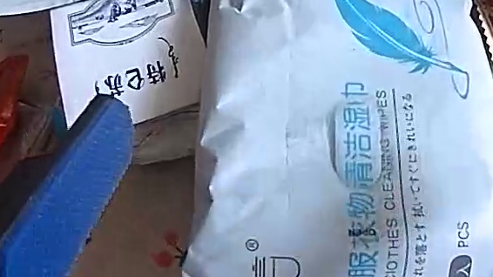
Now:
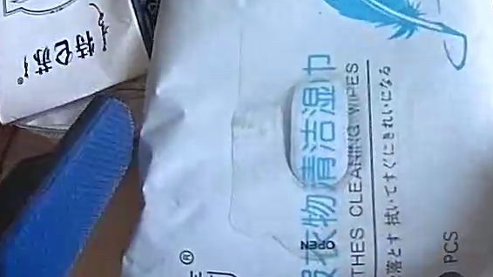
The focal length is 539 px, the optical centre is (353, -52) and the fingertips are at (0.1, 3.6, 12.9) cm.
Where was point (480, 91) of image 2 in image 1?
[480, 116]
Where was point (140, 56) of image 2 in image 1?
[205, 84]
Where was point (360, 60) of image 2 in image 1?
[387, 88]
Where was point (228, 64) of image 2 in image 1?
[280, 86]
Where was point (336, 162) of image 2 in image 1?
[372, 167]
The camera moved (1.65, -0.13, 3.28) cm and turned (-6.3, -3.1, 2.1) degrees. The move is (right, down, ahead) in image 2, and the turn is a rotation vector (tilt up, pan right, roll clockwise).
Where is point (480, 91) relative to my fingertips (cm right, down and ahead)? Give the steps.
Match in image 1: (480, 116)
Lens distortion: too large to triangulate
Depth ≈ 11.0 cm
Right of the camera ≈ 2.7 cm
Down from the camera ≈ 3.1 cm
From the fingertips = (right, down, depth) - fingertips = (2.7, 3.1, 11.0) - (0.1, 3.6, 12.9) = (2.6, -0.5, -1.9) cm
If I closed now, would that point be between the fingertips? maybe
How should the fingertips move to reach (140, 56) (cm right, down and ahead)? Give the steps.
Match in image 1: (205, 84)
Lens distortion: large, but it has little effect on this depth
With the camera's turn undone = (205, 84) rotated by (6.3, 3.1, -2.1) degrees = (243, 26)
Shift in x = 243 - 140 = 103 px
Pixels from centre = 243 - 353 = -110 px
Depth = (focal length * move right - pixels from centre * move ahead) / shift = (539 * 1.65 - (-110) * 3.28) / 103 = (889.35 - (-360.8)) / 103 = 1250.15 / 103 = 12.1 cm
Right of the camera ≈ -5.1 cm
Down from the camera ≈ 2.6 cm
From the fingertips = (right, down, depth) - fingertips = (-5.1, 2.6, 12.1) - (0.1, 3.6, 12.9) = (-5.2, -1.0, -0.8) cm
If I closed now, would that point be between the fingertips? no
